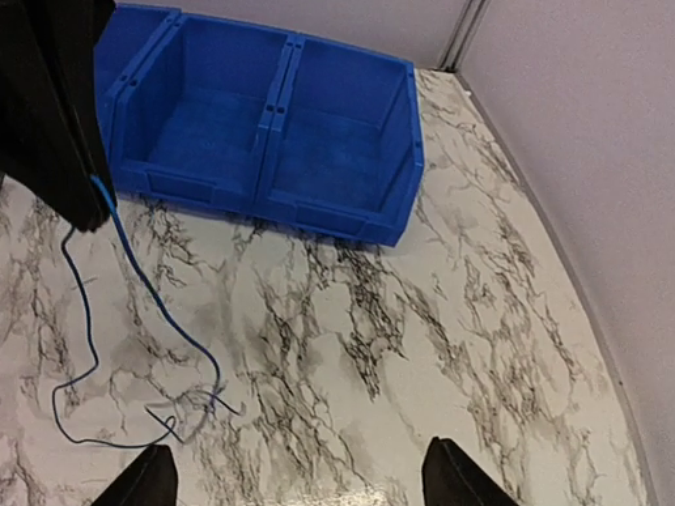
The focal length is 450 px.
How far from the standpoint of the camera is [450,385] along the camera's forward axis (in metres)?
0.426

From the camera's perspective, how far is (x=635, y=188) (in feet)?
1.555

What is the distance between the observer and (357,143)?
0.588 metres

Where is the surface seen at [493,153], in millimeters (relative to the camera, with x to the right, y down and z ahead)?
(246, -153, 667)

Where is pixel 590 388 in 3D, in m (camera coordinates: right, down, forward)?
(0.303, 0.161, 0.465)

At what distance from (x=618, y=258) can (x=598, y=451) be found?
24.0cm

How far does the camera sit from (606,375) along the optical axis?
482 mm

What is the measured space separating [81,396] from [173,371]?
8.5 cm

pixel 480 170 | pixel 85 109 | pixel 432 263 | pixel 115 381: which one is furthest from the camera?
pixel 480 170

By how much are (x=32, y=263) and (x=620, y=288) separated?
0.679 metres

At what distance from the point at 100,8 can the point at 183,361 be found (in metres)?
0.300

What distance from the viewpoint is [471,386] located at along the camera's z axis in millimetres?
430

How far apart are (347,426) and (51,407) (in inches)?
10.11

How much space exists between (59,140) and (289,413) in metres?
0.313

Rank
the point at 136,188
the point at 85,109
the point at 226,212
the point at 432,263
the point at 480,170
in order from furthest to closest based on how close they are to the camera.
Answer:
the point at 480,170 → the point at 432,263 → the point at 226,212 → the point at 136,188 → the point at 85,109

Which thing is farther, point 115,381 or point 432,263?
point 432,263

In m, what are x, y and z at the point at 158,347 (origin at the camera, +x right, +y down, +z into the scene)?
(-0.156, 0.084, 0.371)

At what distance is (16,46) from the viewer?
0.322 feet

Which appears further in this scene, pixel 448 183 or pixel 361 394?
pixel 448 183

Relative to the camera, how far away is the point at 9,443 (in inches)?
11.06

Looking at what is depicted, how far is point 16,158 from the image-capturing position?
12.5 centimetres

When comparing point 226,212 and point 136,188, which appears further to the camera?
point 226,212

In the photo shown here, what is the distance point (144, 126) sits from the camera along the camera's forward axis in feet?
1.476
